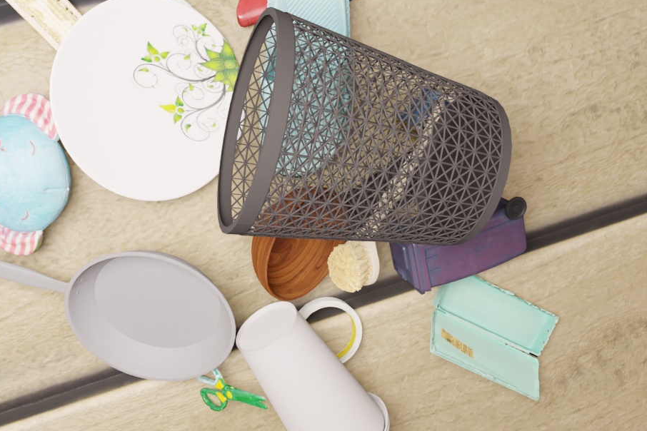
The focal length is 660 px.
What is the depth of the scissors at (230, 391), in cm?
81.4
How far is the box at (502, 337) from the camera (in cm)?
90.9
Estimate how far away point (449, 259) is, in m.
0.80
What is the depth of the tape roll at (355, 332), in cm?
87.4
